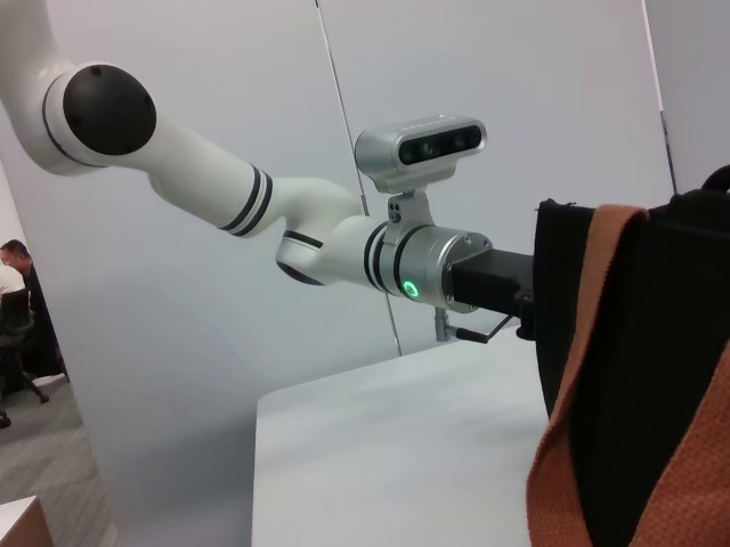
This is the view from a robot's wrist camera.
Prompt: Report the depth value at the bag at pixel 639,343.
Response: 0.265m

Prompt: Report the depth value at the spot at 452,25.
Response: 0.863m

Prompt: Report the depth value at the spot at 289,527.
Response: 0.499m

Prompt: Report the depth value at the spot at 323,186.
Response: 0.617m

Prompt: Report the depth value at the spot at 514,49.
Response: 0.880m

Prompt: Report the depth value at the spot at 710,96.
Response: 0.855m

